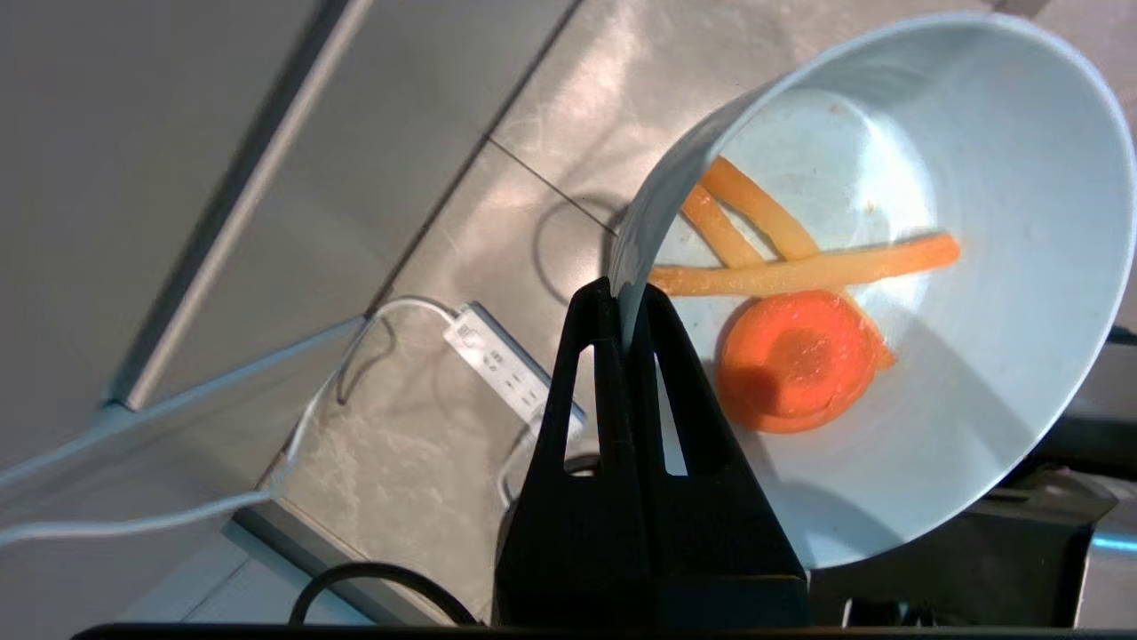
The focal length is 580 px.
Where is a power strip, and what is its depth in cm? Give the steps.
Position in the image: (480, 339)
Endpoints: (486, 382), (522, 349)
Apparent size = √((522 − 486)² + (382 − 349)²) = 49 px
Real size ≈ 6.3 cm
Distance from the camera = focal length × real size / apparent size = 580 × 6.3 / 49 = 74.6 cm
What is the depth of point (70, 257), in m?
0.239
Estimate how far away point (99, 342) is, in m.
0.290
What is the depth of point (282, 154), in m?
0.320
